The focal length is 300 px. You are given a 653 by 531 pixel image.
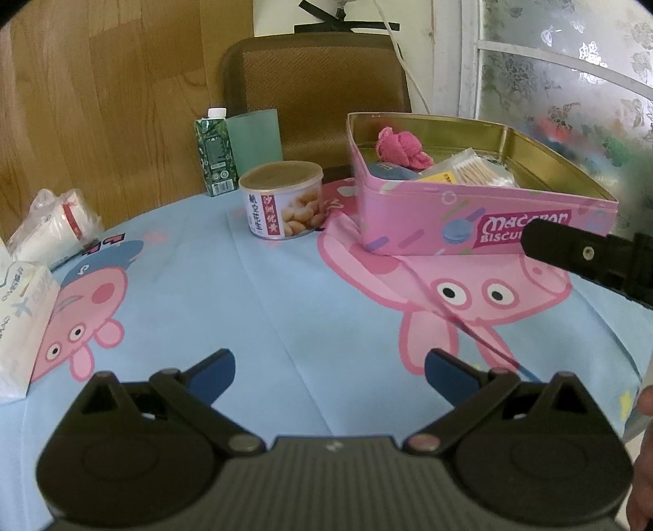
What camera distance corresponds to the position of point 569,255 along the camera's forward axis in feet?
0.30

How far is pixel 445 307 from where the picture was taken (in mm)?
208

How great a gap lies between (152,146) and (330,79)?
32.1 cm

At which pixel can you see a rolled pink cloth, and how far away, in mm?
(402, 148), 387 mm

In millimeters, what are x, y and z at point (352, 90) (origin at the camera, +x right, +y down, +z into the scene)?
(31, -341, 479)

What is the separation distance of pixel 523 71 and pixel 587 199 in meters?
0.41

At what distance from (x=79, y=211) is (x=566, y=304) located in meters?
0.55

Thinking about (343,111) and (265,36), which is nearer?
(265,36)

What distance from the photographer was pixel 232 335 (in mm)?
198

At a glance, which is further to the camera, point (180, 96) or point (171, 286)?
point (180, 96)

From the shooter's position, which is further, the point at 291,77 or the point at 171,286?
the point at 291,77

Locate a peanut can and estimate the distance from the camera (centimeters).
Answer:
(284,200), 26.4 centimeters

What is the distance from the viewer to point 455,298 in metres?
0.21

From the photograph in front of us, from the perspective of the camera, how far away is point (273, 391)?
165 millimetres

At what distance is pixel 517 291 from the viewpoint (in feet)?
0.72

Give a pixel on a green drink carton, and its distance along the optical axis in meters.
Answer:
[215, 153], 0.389 meters

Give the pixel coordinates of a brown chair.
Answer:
[318, 90]

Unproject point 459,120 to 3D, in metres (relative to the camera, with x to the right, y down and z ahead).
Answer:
(0.216, -0.273, 0.447)

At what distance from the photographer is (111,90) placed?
0.29 meters

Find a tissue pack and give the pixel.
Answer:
(21,323)

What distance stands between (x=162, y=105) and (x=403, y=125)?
1.297ft

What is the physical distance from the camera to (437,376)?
11.6 cm
